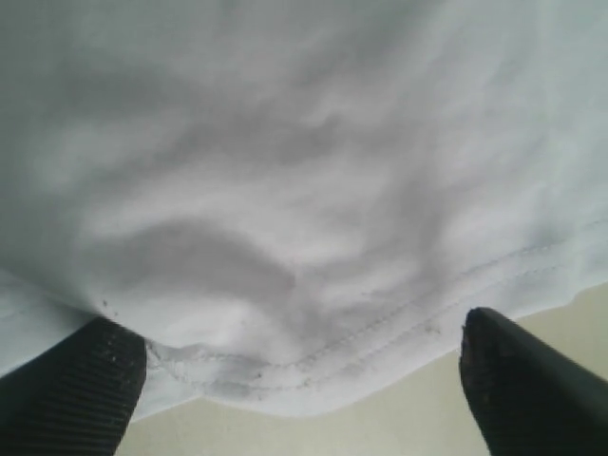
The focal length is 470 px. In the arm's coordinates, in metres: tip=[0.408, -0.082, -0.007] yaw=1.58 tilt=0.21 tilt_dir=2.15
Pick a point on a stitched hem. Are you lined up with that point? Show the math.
Stitched hem: at (381, 332)
Going straight down, the gripper lands at: (294, 317)
Error right in the picture ≈ 0.026 m
Error up in the picture ≈ -0.006 m
Picture right, in the arm's axes = (cos(yaw), sin(yaw)) = (cos(1.58), sin(1.58)) = (-0.009, 1.000)
Picture up, in the arm's axes = (-sin(yaw), cos(yaw)) = (-1.000, -0.009)
Move = error right × picture right + error up × picture up = 0.026 × (-0.009, 1.000) + (-0.006) × (-1.000, -0.009) = (0.006, 0.026) m
Target = tip + move = (0.408, -0.082) + (0.006, 0.026) = (0.414, -0.056) m
Distance to move = √(0.006² + 0.026²) = 0.027 m
Lined up (within 0.02 m)? 0.027 ≥ 0.02, so no
